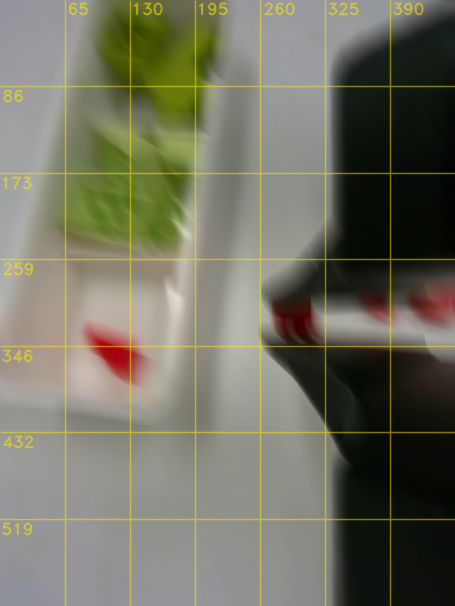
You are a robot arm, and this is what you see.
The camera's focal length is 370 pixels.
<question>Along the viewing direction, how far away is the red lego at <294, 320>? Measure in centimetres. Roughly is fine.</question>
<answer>Approximately 15cm.</answer>
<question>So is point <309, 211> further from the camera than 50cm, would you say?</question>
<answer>no</answer>
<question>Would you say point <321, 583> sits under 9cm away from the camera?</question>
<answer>no</answer>
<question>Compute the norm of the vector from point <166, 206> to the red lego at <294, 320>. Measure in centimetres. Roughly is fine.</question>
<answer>My estimate is 13cm.</answer>
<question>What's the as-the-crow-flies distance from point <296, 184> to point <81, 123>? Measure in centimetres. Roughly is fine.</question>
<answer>Just about 15cm.</answer>
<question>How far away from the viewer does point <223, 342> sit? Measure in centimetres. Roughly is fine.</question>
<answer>About 24cm.</answer>
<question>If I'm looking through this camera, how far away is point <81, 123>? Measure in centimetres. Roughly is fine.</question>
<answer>That's 24cm.</answer>
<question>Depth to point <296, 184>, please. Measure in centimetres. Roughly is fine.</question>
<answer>26cm or so.</answer>
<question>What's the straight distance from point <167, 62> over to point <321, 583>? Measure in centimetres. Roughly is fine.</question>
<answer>roughly 34cm</answer>
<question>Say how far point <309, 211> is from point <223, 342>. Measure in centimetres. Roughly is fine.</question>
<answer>Best guess: 11cm.</answer>
